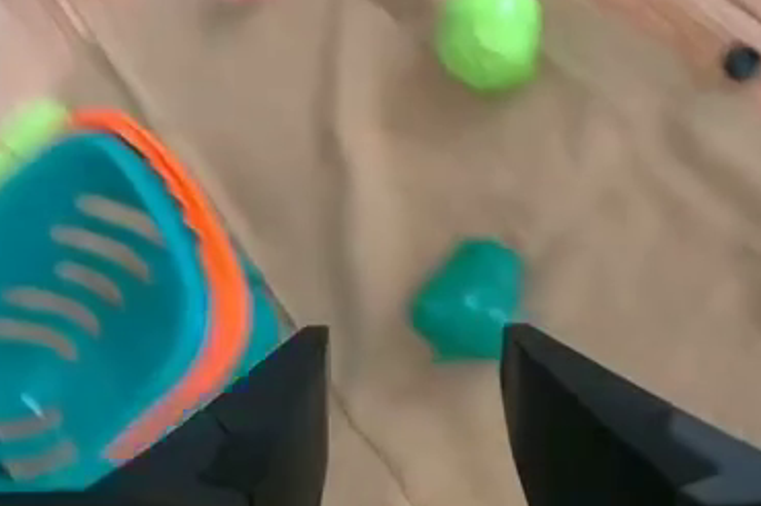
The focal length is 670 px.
what's the in-plane offset to the small dark ball at <743, 62> from the tool tip's line
Measure in centimetres.
right: 14.9cm and up: 2.7cm

what's the in-plane offset to the green ball at <486, 40> from the tool tip's line
Measure in centimetres.
right: 4.7cm and up: 3.3cm

In the approach direction, what's the distance between the fingertips and the green ball at <486, 40>, in centimetres?
around 21.6cm

Give the along-axis distance from the fingertip plane to the small dark ball at <743, 62>. Measure in centimetres.
around 18.7cm

